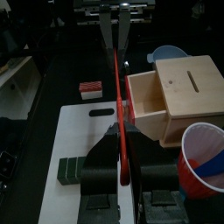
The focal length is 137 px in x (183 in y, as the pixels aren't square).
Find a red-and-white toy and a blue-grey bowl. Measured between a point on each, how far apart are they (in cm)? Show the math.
Red-and-white toy: at (91, 89), depth ≈ 43.3 cm
Blue-grey bowl: at (166, 54), depth ≈ 52.0 cm
Gap across the image ≈ 29.5 cm
Depth gap = 52.0 − 43.3 = 8.7 cm
Distance = √(gap across the image² + depth gap²) = √(29.5² + 8.7²) = 30.8 cm
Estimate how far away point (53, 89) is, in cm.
47.6
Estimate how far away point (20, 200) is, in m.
0.31
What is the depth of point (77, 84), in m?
0.48
